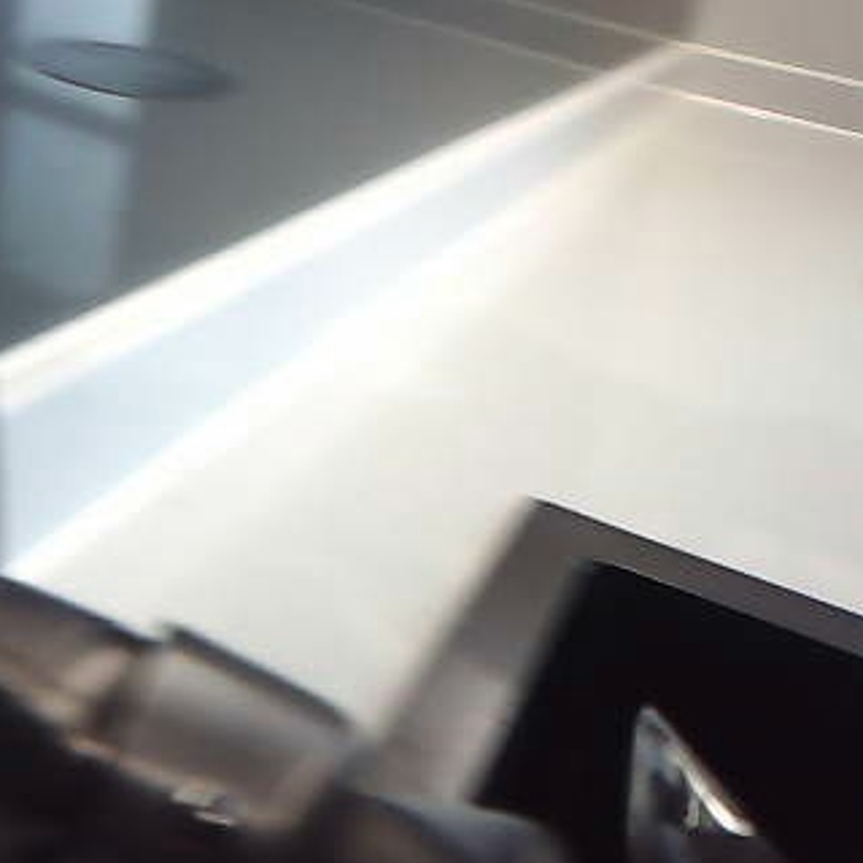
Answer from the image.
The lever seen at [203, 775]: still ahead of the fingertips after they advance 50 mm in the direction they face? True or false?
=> false
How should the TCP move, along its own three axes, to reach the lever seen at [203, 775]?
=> 9 mm left, 42 mm down and 33 mm forward
